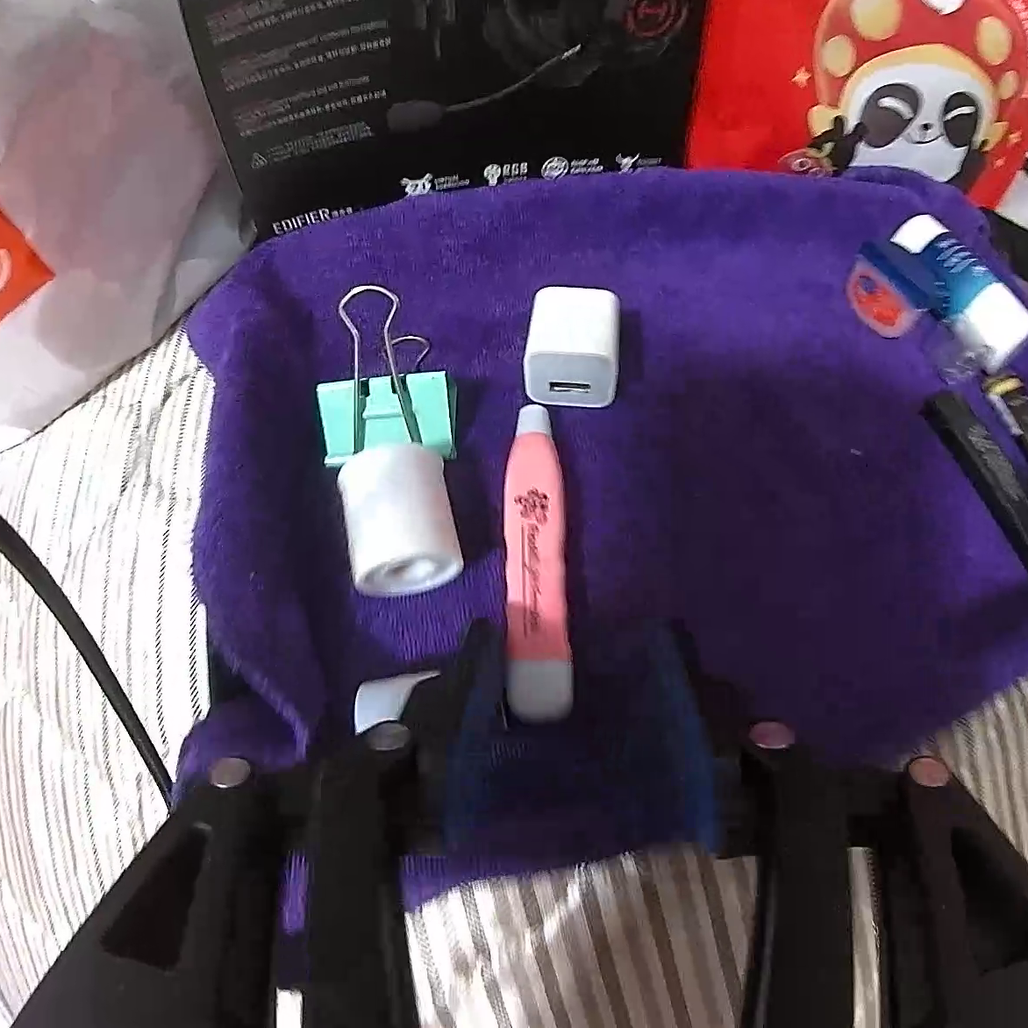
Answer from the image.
If the robot kept only the right half of the image, would the part of the purple terry towel at pixel x=762, y=502 still be visible? Answer: yes
Asked which side of the mint binder clip the white cube charger is on, which answer would be the truth, left or right? Answer: right
